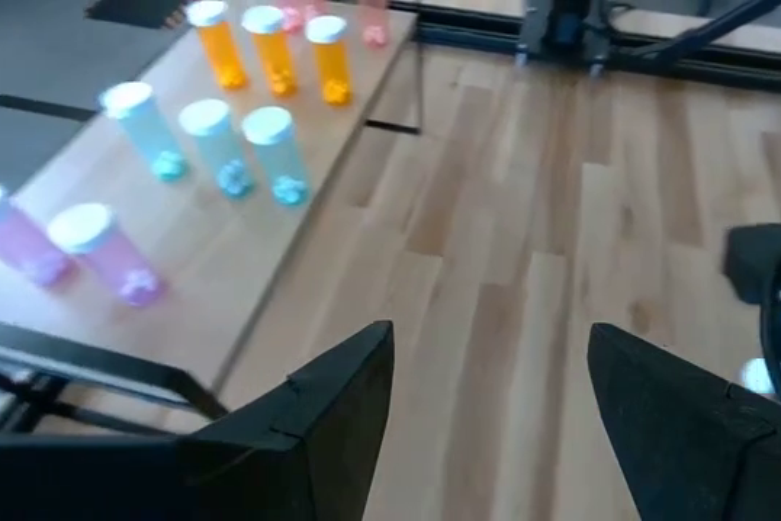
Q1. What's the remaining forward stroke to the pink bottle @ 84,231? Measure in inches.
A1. 4.6

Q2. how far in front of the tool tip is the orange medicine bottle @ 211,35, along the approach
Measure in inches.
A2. 11.3

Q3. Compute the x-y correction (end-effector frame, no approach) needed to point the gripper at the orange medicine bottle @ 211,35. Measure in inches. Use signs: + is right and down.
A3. -7.6, -3.8

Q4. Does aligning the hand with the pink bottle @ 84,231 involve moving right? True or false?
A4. False

